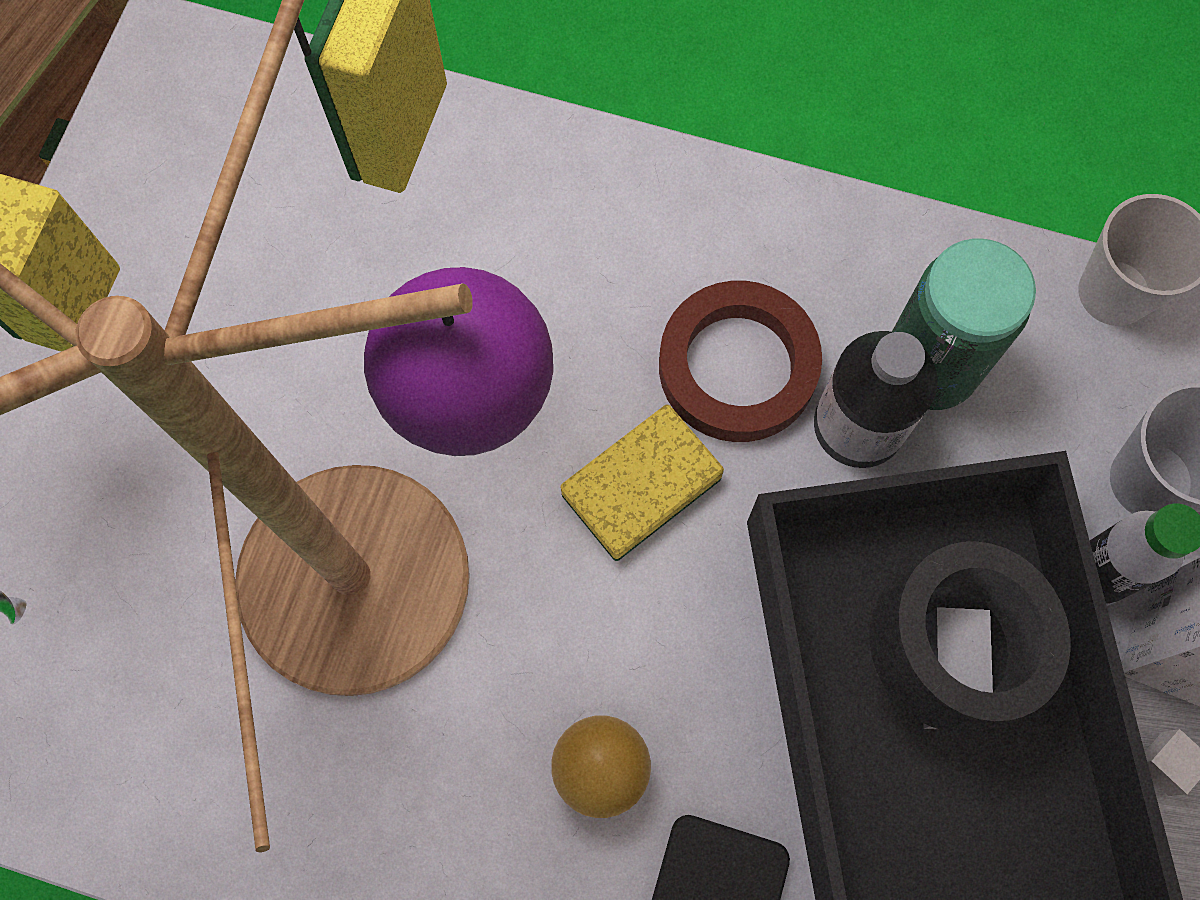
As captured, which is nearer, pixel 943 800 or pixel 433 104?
pixel 433 104

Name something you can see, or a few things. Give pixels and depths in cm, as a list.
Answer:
- bottle (1144, 549): 76.8 cm
- jar (968, 313): 78.9 cm

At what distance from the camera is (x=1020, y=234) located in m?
0.958

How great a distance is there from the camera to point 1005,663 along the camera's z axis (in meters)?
0.861

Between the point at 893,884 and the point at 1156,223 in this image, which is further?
the point at 1156,223

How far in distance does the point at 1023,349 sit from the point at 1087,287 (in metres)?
0.061

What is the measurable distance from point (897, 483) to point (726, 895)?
0.282m

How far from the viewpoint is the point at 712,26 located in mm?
1776

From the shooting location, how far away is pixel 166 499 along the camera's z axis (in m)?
0.904

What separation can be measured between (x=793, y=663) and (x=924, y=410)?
18.0 centimetres

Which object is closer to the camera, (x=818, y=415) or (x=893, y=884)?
(x=893, y=884)

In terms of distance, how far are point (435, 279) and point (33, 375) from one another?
143 mm

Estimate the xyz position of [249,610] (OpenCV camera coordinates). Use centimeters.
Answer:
(-23.5, 10.8, 86.6)

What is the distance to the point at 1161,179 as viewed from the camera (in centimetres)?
170.1

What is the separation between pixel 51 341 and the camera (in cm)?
69.1

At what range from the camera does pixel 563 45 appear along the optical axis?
1.770 metres

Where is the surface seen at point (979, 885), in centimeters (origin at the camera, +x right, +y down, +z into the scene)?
(24.1, 27.6, 82.0)

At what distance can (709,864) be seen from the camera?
2.696 ft
